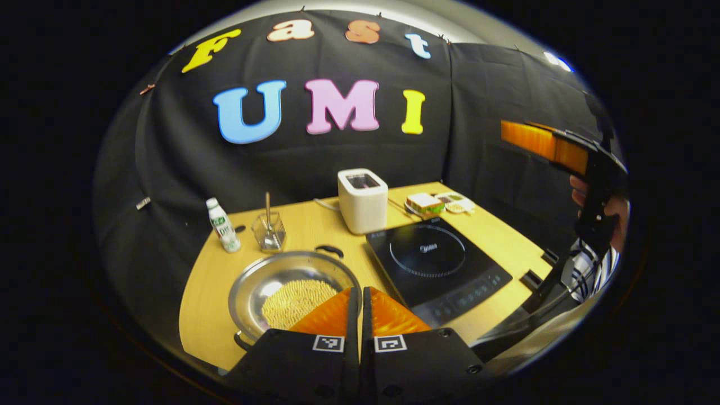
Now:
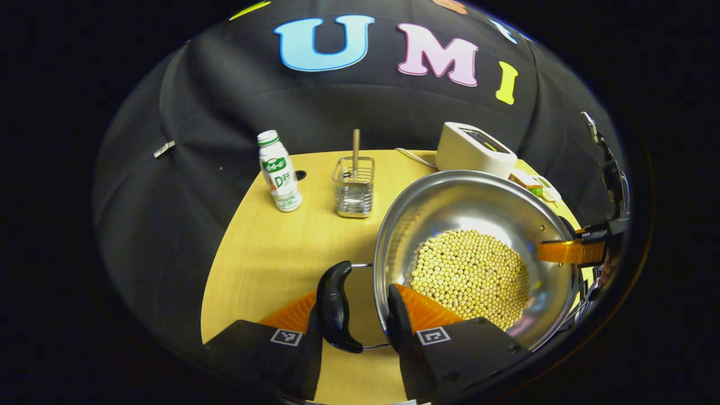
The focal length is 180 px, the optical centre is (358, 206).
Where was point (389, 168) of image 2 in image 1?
[304, 217]
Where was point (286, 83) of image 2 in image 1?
[227, 152]
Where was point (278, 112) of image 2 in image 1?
[223, 178]
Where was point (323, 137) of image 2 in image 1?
[258, 196]
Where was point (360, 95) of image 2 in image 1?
[280, 160]
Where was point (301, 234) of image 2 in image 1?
[239, 265]
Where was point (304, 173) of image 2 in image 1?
[244, 226]
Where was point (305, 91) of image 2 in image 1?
[240, 160]
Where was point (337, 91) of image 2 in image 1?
[263, 159]
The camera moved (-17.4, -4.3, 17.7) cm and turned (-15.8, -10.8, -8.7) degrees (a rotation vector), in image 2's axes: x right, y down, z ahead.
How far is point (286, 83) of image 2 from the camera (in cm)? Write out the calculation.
Same point in image 1: (227, 152)
Lens distortion: too large to triangulate
Estimated depth ≈ 43.2 cm
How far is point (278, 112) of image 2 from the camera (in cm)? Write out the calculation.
Same point in image 1: (223, 178)
Lens distortion: too large to triangulate
Estimated depth ≈ 50.7 cm
